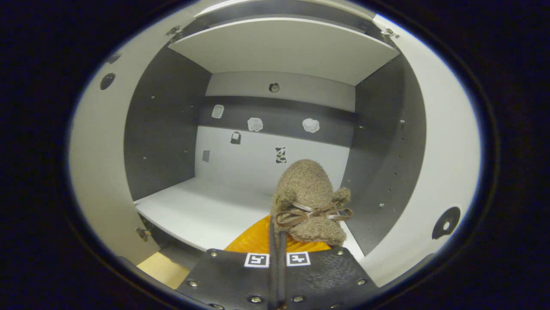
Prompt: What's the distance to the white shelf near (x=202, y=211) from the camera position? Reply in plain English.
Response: About 255 millimeters from the camera.

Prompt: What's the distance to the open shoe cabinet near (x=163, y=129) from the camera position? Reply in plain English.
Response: About 253 millimeters from the camera.

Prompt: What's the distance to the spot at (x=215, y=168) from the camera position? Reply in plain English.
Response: About 414 millimeters from the camera.

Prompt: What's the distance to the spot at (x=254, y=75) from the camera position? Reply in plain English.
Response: About 352 millimeters from the camera.

